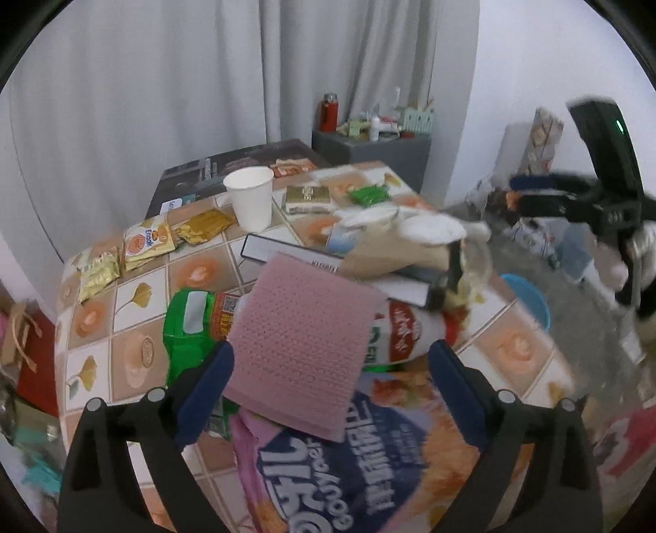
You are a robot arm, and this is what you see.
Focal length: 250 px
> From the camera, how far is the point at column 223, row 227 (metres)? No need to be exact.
0.38m
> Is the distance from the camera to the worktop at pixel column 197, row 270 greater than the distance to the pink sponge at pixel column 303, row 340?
Yes
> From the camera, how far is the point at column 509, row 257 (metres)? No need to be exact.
1.09m
